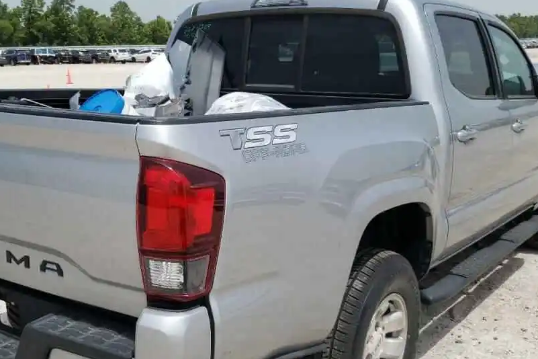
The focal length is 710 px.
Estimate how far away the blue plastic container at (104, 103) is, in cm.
399.2
